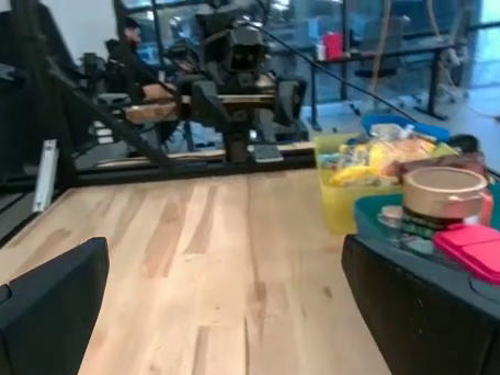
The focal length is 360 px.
Query: How much further along its pointing direction must the tool tip go to reach the level of the red-lidded food container located at <491, 256>? A rough figure will do. Don't use digits.
Result: twelve centimetres
Query: The gripper needs to line up with the red-lidded food container located at <491, 256>; what side-to-side move does that take? A rough figure will do. Don't use digits.
Result: right: nineteen centimetres
